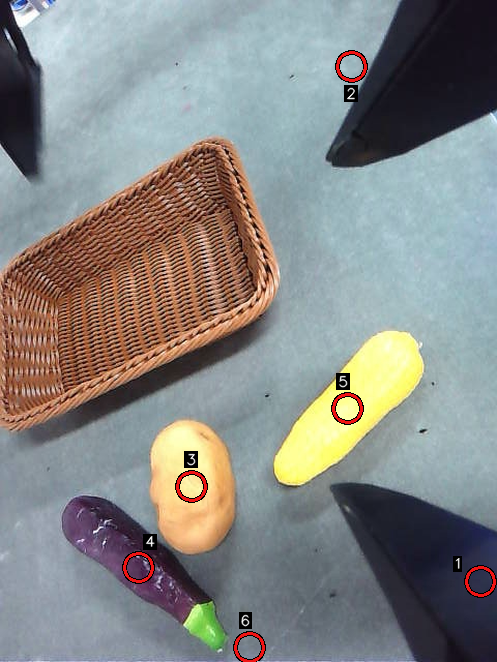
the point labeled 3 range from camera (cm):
33.0
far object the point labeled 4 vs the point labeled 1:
point labeled 4
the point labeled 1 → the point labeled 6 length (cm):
30.3
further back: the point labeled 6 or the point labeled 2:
point labeled 2
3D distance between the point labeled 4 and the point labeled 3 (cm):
8.1
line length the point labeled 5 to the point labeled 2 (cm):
36.1
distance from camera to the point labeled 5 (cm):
31.5
